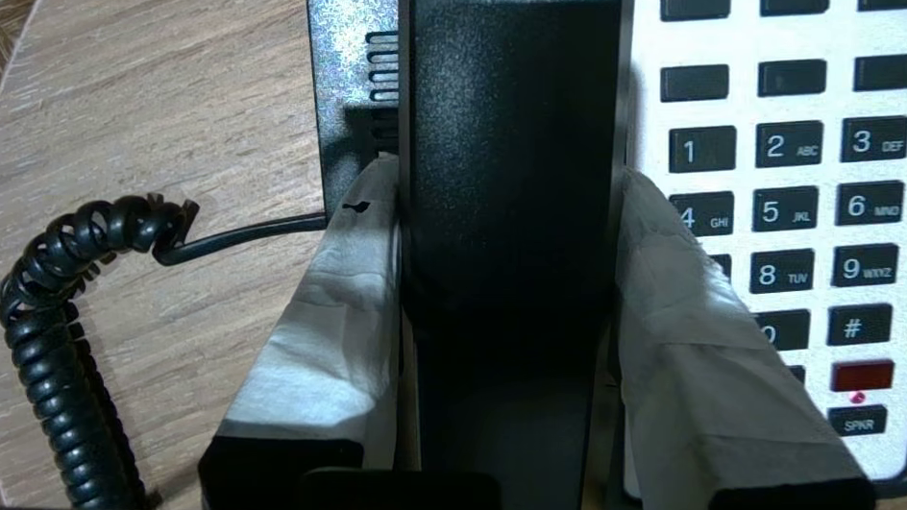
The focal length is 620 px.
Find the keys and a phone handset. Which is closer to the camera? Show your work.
Keys: pixel (797, 144), depth ≈ 14.0 cm
Phone handset: pixel (515, 144), depth ≈ 11.2 cm
Comparison: 11.2 < 14.0
Closer: phone handset
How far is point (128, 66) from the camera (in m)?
0.177
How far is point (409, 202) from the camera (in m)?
0.117
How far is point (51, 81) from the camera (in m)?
0.176
